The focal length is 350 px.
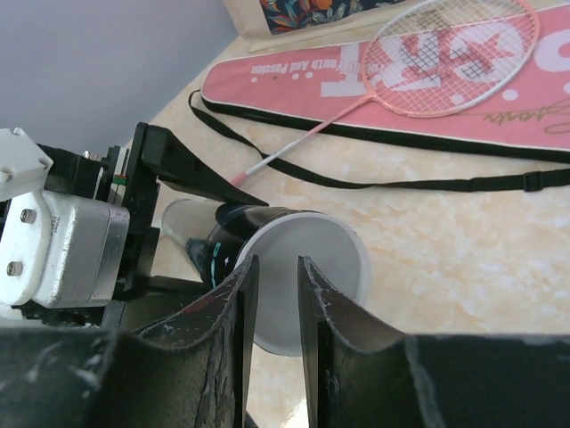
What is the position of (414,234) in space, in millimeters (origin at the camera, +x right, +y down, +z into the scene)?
(161, 22, 433)

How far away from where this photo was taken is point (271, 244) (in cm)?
17.1

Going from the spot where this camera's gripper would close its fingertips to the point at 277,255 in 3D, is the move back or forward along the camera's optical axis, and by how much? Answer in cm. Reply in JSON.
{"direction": "forward", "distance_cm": 2.5}

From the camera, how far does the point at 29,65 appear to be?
526 millimetres

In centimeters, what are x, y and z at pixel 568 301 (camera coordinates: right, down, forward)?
(29.6, 8.9, 36.0)

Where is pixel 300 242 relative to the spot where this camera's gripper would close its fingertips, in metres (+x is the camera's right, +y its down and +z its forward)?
(0.012, -0.007, 0.028)

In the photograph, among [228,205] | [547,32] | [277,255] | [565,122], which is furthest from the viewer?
[547,32]

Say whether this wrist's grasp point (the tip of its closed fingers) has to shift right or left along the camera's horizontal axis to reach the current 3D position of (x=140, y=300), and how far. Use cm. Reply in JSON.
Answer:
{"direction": "left", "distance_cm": 7.7}

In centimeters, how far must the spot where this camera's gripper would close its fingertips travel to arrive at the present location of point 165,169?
9.1

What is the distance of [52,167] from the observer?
126 mm

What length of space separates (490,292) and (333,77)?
1.214ft

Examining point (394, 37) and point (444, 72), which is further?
point (394, 37)

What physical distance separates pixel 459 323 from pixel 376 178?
8.08 inches

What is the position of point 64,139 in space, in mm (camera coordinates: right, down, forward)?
(-401, -141, 628)

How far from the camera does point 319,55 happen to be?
0.56 metres

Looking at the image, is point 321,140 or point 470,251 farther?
point 321,140

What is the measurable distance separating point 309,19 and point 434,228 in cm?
40.3

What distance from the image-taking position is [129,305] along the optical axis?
0.18m

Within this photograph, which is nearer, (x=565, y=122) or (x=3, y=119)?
(x=565, y=122)

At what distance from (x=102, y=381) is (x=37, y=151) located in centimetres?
12.0

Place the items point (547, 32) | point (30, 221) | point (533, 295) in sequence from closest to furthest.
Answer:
1. point (30, 221)
2. point (533, 295)
3. point (547, 32)

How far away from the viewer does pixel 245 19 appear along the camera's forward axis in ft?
1.94

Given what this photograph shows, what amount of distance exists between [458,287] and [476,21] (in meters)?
0.39

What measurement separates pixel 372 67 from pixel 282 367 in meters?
0.45

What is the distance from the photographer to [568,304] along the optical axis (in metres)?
0.36

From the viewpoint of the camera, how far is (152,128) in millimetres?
188

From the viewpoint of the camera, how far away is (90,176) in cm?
13.4
